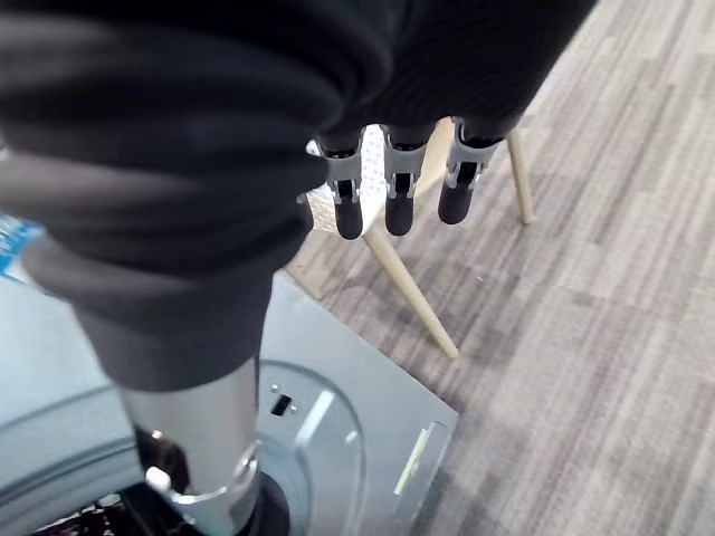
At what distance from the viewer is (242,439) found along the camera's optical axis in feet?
0.308

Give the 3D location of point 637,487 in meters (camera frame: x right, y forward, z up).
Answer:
(0.393, 0.462, -0.268)

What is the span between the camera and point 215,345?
0.068 meters

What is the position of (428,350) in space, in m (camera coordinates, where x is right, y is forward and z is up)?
(0.176, 0.707, -0.131)

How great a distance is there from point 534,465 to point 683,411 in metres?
0.210

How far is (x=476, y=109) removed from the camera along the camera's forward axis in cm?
7.9

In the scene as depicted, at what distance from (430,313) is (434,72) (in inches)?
19.71

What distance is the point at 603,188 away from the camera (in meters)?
0.701

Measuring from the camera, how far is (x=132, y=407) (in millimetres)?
75

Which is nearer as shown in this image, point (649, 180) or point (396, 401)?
point (396, 401)

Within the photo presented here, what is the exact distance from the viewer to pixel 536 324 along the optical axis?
63.0 cm

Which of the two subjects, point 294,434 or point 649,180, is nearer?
point 294,434

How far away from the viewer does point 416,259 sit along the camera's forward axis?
839 mm

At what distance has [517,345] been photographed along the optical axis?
2.061 ft

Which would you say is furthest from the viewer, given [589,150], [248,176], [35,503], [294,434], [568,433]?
[589,150]

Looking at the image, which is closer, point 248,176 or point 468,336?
point 248,176

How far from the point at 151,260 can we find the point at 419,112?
6.3cm

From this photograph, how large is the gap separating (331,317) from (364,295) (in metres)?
0.562

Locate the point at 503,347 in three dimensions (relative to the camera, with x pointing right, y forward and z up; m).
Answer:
(0.293, 0.637, -0.114)

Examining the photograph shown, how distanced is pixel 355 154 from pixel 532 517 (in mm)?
591

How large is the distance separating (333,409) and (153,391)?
0.285 m

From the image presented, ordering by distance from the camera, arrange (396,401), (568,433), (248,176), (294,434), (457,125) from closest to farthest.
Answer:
1. (248,176)
2. (457,125)
3. (294,434)
4. (396,401)
5. (568,433)

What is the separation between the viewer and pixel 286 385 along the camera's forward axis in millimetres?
291
